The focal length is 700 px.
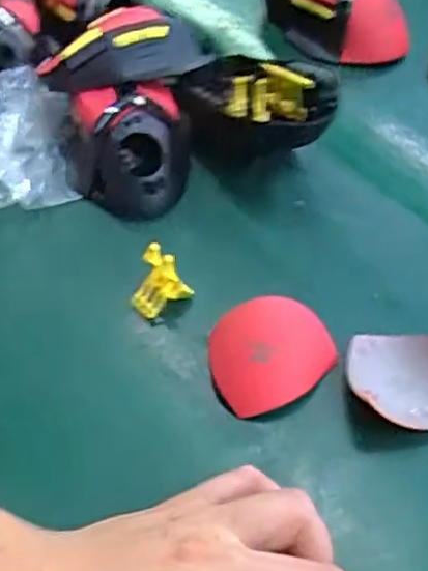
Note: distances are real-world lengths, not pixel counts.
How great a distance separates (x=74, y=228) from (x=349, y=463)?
0.693 ft

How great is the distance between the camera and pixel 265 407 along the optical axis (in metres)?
0.338

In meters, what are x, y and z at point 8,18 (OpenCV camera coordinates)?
(-0.138, -0.176, 0.494)

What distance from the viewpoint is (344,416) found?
13.48 inches

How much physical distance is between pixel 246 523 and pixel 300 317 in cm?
11.6

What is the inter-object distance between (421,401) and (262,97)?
0.215m

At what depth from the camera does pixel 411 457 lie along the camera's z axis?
0.336 m

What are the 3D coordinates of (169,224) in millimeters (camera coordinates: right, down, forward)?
(-27, -35, 425)

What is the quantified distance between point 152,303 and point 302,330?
0.082 meters

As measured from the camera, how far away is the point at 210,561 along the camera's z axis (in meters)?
0.243

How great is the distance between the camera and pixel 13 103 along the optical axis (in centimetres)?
45.5

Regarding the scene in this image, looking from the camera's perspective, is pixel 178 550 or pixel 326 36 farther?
pixel 326 36

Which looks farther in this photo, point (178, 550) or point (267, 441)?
point (267, 441)

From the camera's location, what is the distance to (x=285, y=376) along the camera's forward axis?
33.9cm

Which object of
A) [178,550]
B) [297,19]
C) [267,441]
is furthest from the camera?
[297,19]

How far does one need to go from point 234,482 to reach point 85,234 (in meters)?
0.195

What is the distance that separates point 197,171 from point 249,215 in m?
0.042

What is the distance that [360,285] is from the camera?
0.400 m

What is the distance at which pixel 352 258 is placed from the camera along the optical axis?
41.1 centimetres

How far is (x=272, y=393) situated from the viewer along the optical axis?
33.8cm

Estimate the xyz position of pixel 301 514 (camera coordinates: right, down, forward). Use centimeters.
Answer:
(3.4, 9.0, 26.7)

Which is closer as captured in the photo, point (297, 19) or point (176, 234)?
point (176, 234)

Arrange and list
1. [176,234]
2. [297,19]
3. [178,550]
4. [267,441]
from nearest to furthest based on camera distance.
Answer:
[178,550] < [267,441] < [176,234] < [297,19]
